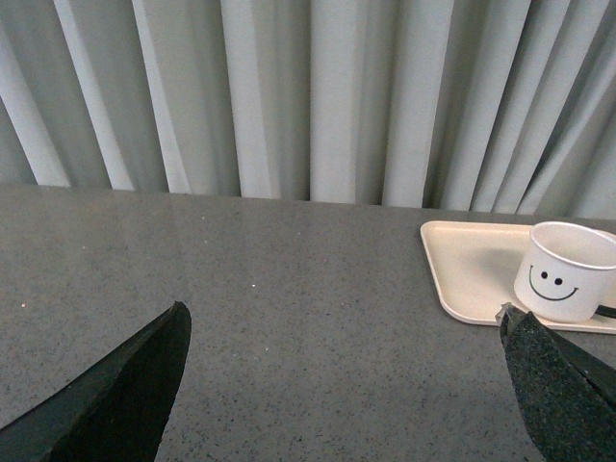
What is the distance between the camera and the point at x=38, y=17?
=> 22.8 in.
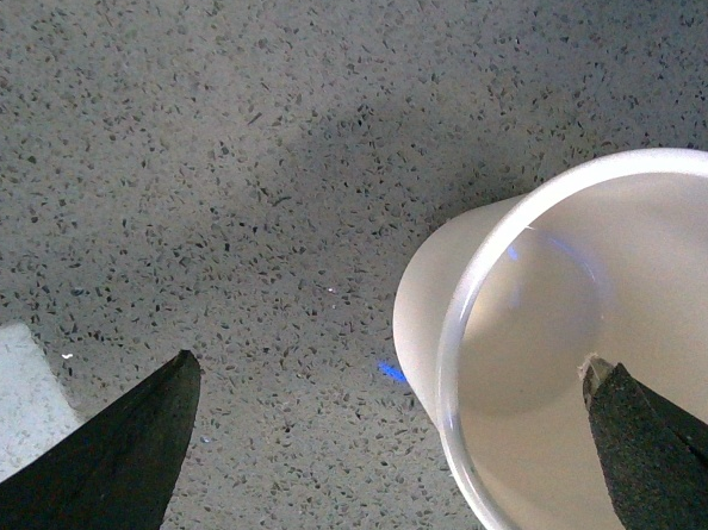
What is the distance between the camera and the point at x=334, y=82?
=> 6.7 in.
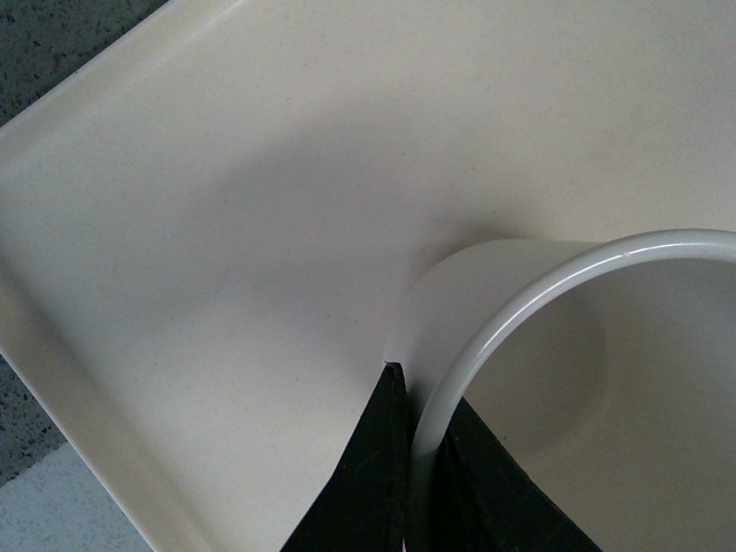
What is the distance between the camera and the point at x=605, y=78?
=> 6.4 in.
